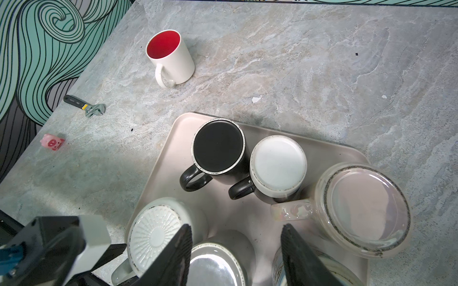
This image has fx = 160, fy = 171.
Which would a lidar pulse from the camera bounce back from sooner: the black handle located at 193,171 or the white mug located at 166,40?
the black handle

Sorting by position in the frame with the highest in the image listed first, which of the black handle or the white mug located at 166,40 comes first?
the white mug

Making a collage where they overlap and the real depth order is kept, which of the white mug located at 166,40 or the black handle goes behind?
the white mug

